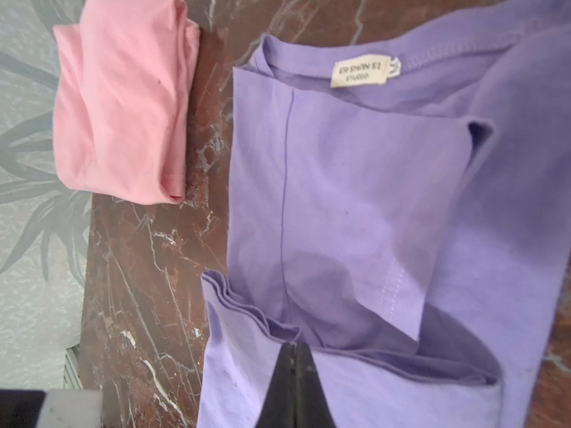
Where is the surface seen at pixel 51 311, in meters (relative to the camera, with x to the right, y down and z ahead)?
(-0.528, 0.205, 0.555)

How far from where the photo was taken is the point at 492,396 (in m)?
0.110

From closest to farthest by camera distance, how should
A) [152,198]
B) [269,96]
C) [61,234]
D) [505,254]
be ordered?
[505,254]
[269,96]
[152,198]
[61,234]

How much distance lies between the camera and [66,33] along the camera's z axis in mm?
320

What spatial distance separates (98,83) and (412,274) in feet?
1.142

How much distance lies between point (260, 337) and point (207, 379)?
105 millimetres

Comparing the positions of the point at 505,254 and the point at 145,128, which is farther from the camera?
the point at 145,128

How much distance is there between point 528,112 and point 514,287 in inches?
2.93

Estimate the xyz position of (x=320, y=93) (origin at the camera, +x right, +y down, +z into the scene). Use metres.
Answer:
(0.024, -0.078, 0.166)

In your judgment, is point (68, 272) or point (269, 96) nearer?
point (269, 96)

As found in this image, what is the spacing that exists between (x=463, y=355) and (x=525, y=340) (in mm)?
27

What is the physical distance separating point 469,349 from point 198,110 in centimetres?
29.7

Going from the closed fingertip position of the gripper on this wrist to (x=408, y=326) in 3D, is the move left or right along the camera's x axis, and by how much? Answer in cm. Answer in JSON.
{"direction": "right", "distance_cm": 6.2}

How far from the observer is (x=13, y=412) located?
0.276 feet

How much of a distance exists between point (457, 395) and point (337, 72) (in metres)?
0.185

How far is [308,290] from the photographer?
176 millimetres

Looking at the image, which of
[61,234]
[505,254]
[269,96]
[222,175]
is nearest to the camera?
[505,254]

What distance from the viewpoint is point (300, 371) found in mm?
75

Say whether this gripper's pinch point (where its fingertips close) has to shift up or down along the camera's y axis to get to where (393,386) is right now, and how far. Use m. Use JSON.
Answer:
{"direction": "down", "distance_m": 0.034}

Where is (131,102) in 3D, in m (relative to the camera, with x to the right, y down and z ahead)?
(-0.165, -0.112, 0.263)

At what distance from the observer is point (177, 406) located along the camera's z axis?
0.305 meters

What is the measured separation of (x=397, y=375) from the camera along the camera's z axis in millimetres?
122

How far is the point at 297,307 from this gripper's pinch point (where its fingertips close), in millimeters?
90

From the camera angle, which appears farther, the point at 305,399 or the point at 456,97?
the point at 456,97

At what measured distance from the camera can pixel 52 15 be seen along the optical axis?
1.405 ft

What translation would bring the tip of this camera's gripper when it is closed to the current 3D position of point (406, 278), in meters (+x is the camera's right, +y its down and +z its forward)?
(0.059, -0.021, 0.025)

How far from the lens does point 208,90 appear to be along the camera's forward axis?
10.18 inches
